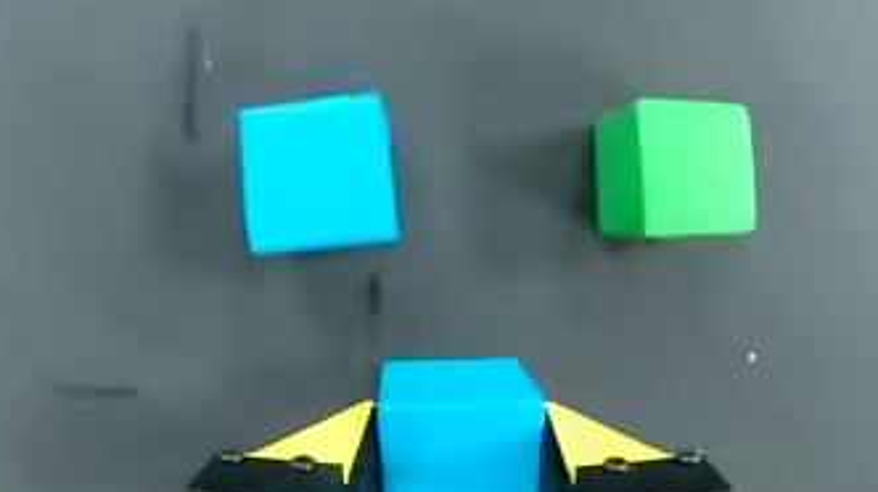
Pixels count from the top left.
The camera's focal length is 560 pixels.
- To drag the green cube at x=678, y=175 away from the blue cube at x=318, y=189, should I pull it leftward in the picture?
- no
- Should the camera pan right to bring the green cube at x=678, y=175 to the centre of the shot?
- yes
